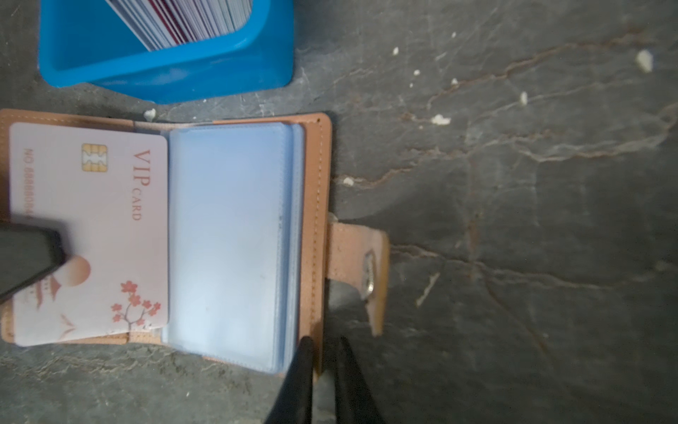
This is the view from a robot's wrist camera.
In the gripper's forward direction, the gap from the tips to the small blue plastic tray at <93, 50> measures 5.2 cm.
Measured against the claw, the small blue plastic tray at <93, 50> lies left.
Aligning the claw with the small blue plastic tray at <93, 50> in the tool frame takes 9.8 cm to the left and 10.0 cm up.
